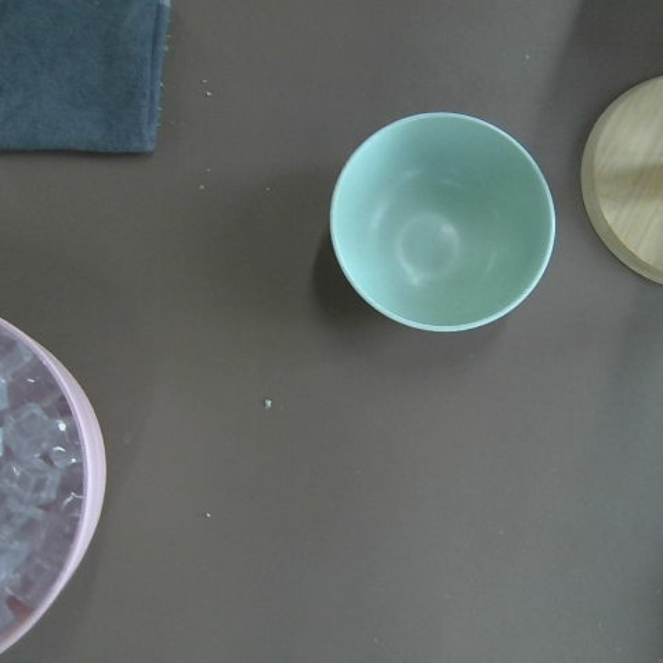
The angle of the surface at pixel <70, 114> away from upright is 85 deg.
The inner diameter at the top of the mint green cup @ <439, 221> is 124 mm.
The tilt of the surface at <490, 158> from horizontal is 56 deg.
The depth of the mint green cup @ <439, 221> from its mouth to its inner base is 48 mm.
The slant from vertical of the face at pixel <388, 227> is 65 deg.
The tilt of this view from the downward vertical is 7 deg.
